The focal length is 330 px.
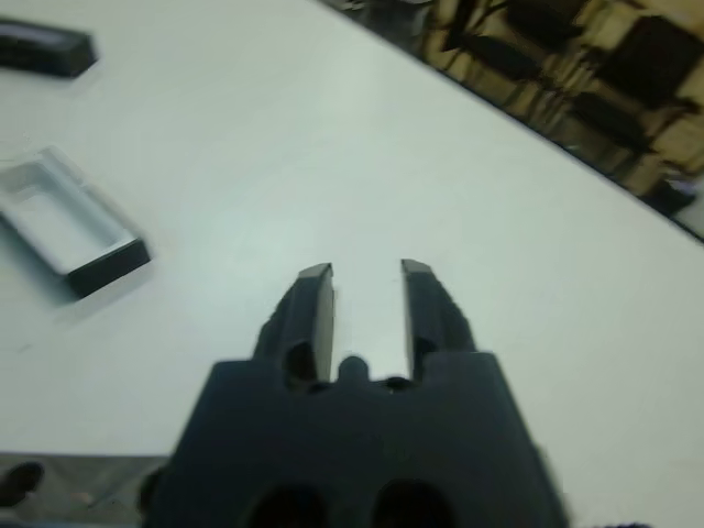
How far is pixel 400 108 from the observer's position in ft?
1.418

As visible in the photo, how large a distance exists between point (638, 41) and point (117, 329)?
2.375 meters

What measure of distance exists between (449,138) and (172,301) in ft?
1.220

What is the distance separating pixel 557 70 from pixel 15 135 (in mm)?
2361

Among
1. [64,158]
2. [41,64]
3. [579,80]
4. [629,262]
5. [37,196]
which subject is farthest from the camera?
[579,80]

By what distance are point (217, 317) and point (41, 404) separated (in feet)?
0.294

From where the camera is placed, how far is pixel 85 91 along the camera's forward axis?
290 mm

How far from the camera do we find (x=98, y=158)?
249 mm

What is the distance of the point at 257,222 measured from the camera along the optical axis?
0.255 metres

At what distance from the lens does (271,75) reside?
0.391 metres

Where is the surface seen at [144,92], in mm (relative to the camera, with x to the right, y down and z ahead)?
(-210, -182, 310)

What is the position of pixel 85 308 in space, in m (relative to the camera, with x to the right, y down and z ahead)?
(-0.158, 0.015, 0.184)

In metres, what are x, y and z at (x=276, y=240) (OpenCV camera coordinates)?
(-0.066, -0.032, 0.250)

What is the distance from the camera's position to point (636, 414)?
0.247m

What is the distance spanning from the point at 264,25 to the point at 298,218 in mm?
384

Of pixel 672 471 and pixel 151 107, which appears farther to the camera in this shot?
pixel 151 107

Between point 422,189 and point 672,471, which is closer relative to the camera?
point 672,471

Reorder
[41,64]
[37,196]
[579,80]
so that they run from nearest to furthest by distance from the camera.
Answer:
1. [37,196]
2. [41,64]
3. [579,80]

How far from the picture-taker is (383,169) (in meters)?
0.341

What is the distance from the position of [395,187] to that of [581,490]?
11.01 inches

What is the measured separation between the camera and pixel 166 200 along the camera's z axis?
0.798ft

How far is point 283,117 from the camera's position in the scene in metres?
0.348

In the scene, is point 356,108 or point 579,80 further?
point 579,80
